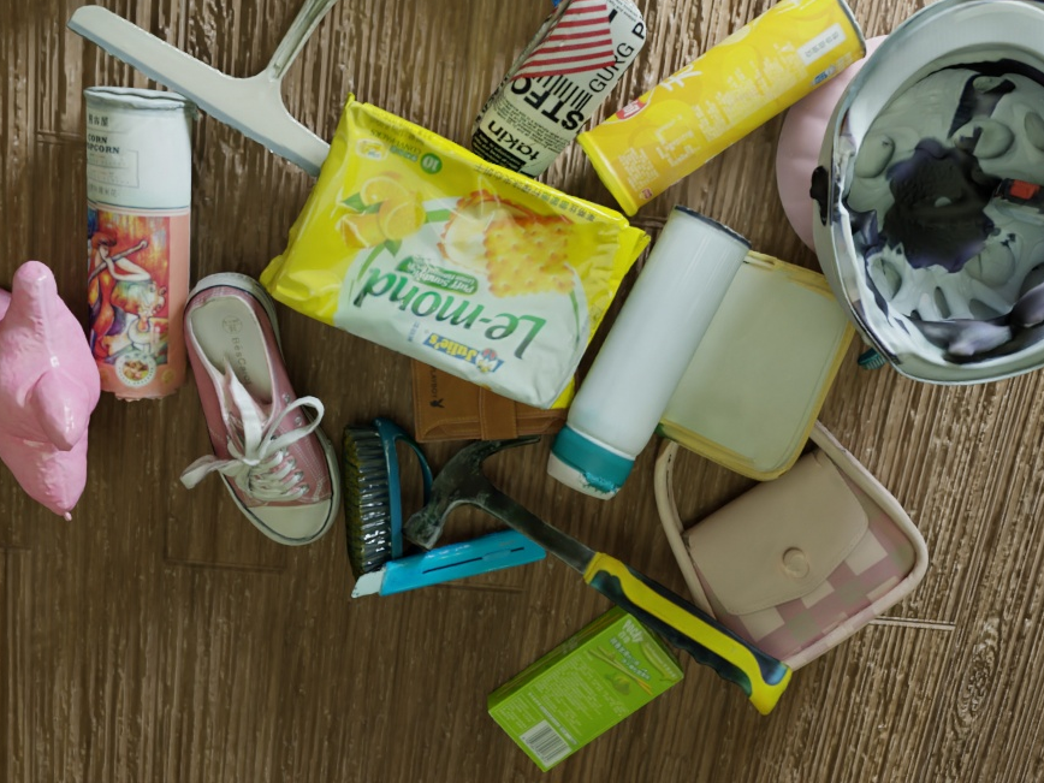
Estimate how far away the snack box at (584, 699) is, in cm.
97.5
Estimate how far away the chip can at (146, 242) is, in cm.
79.3
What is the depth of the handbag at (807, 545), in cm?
92.6
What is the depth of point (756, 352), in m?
0.841
